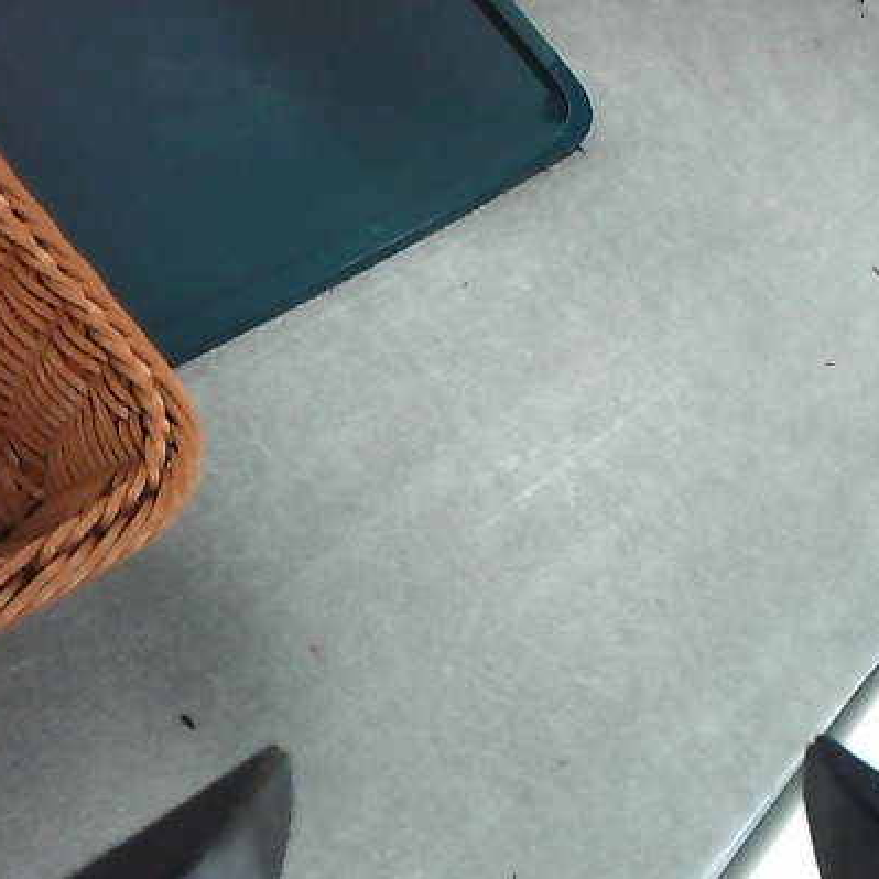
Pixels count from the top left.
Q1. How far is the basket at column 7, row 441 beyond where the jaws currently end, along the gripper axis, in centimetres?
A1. 17.8 cm.

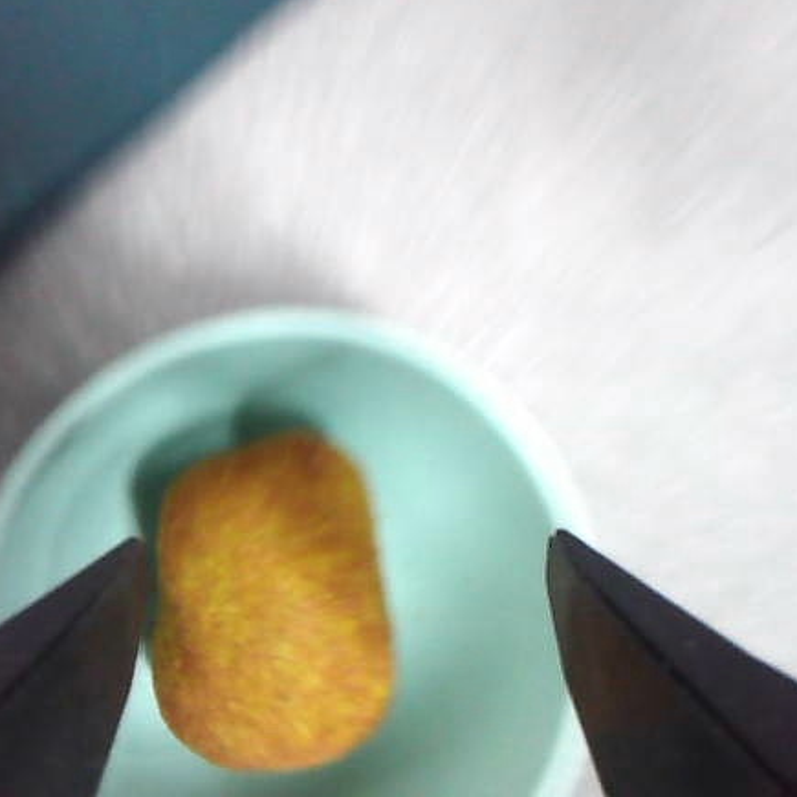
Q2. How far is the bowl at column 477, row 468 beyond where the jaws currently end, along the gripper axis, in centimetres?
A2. 6.2 cm.

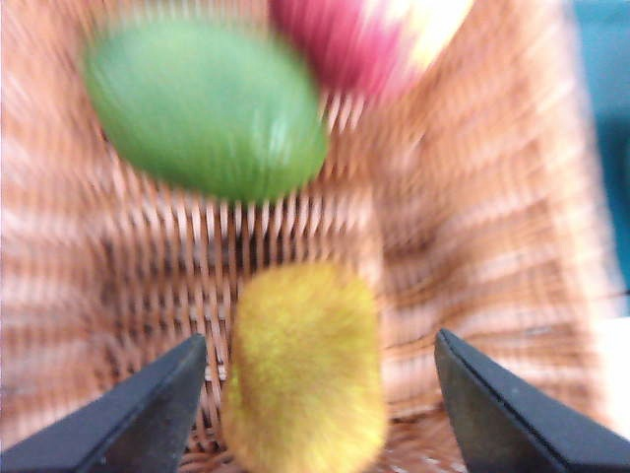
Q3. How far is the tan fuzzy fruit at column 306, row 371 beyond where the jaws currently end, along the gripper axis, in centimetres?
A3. 1.0 cm.

